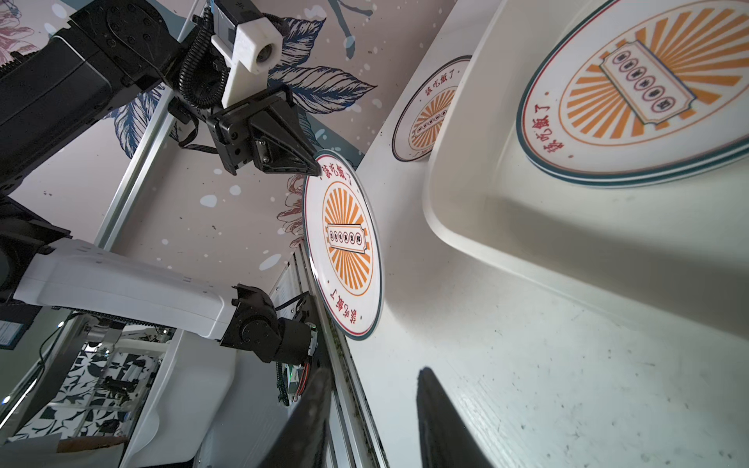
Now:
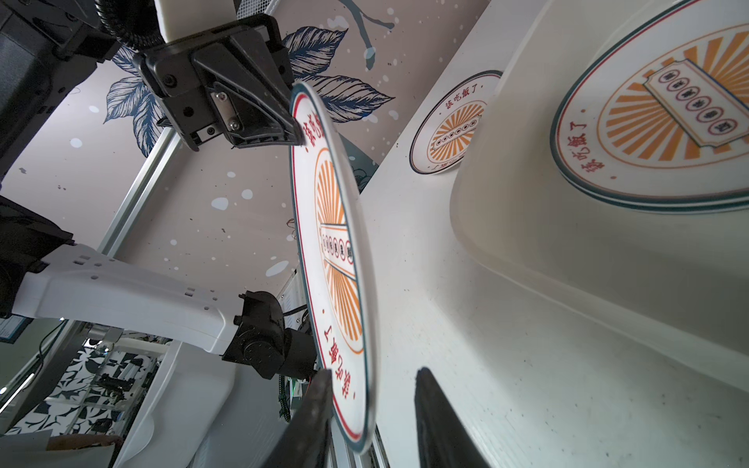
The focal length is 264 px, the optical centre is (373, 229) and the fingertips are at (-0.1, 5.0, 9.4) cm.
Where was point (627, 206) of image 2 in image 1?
[581, 183]
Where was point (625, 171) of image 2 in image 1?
[581, 150]
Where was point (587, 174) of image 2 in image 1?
[548, 154]
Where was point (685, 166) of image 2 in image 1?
[631, 143]
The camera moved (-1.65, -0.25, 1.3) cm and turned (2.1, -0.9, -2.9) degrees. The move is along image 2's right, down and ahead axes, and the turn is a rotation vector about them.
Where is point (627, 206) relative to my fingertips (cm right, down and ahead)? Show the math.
Match in image 1: (581, 183)
Lens distortion: small
With the camera's turn undone = (581, 183) rotated by (-2.1, 0.9, 2.9) degrees = (589, 203)
Shift in x = 589 - 627 = -38 px
Pixels from centre = 589 - 373 = 216 px
Depth = (focal length · move right - pixels from centre · move ahead) / shift = (264 · (-1.65) - 216 · 1.3) / (-38) = (-435.6 - 280.8) / (-38) = -716.4 / (-38) = 18.9 cm
Right of the camera = (x - centre x) · depth / focal length = (627 - 373) · 18.9 / 264 = 18.2 cm
Down from the camera = (y - centre y) · depth / focal length = (206 - 229) · 18.9 / 264 = -1.6 cm
From the fingertips = (right, down, depth) - fingertips = (18.2, -1.6, 18.9) - (-0.1, 5.0, 9.4) = (18.3, -6.6, 9.5) cm
Would the fingertips close on that exact spot? no
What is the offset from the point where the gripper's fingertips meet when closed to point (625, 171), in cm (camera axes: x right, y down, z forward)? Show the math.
Match in image 1: (581, 150)
Lens distortion: small
With the camera's turn undone = (581, 150) rotated by (-2.1, 0.9, 2.9) degrees = (589, 170)
Shift in x = 589 - 625 = -36 px
Pixels from centre = 589 - 373 = 216 px
Depth = (focal length · move right - pixels from centre · move ahead) / shift = (264 · (-1.65) - 216 · 1.3) / (-36) = (-435.6 - 280.8) / (-36) = -716.4 / (-36) = 19.9 cm
Right of the camera ≈ 19.1 cm
Down from the camera ≈ -4.1 cm
From the fingertips = (right, down, depth) - fingertips = (19.1, -4.1, 19.9) - (-0.1, 5.0, 9.4) = (19.2, -9.1, 10.5) cm
Would the fingertips close on that exact spot? no
